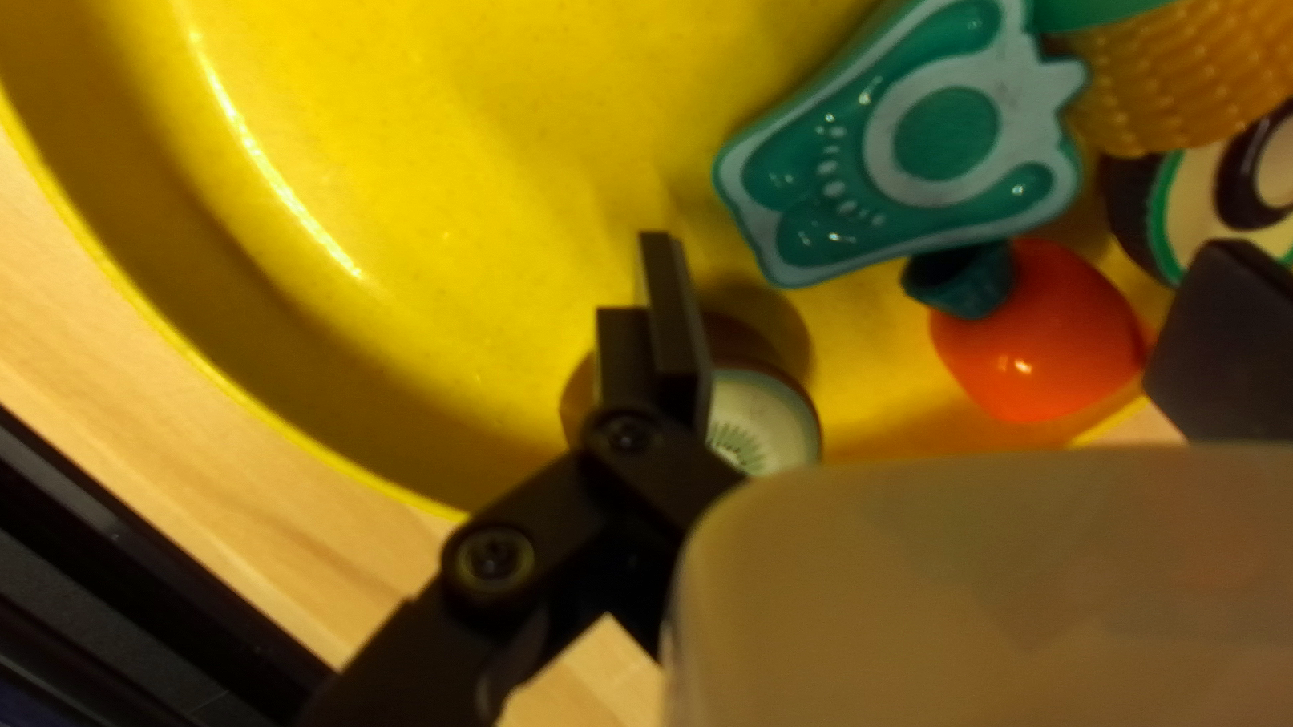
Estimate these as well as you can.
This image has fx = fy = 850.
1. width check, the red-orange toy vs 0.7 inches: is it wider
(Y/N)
Y
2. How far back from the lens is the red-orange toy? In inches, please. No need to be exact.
approximately 6 inches
